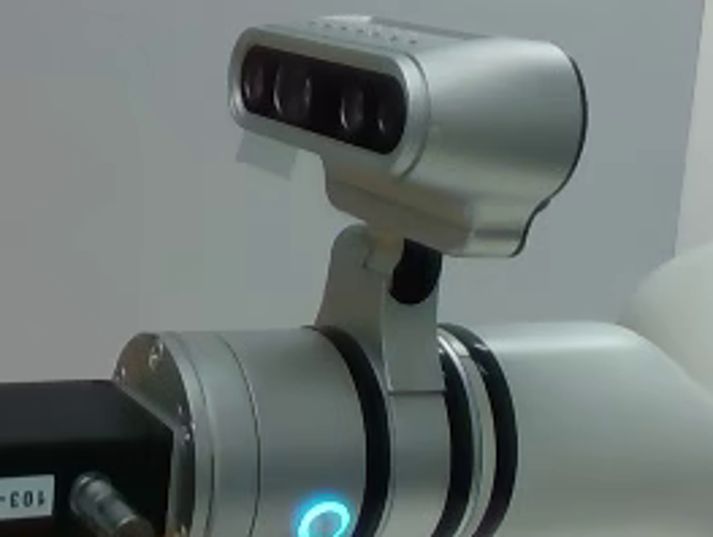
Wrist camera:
**Question:** How far back from the lens is the point at (164, 47)? In millimeters, please.
**Answer:** I'd say 837 millimeters.

**Question:** Depth to the point at (66, 136), please. In millimeters, please.
**Answer:** Roughly 846 millimeters from the viewpoint.

**Question:** From this vantage point, how far off is the point at (23, 82)? In millimeters, please.
**Answer:** It's 847 millimeters away.

**Question:** Under 410 millimeters from the camera, the point at (245, 231)?
**Answer:** No.

**Question:** How far from the point at (66, 136) is the point at (23, 82)? In millimeters, please.
**Answer:** 37 millimeters or so.

**Question:** Camera distance of the point at (60, 256)? In millimeters, please.
**Answer:** I'd say 849 millimeters.

**Question:** What's the spatial distance between the point at (60, 256) and the point at (164, 47)? In millimeters, please.
**Answer:** Looks like 121 millimeters.

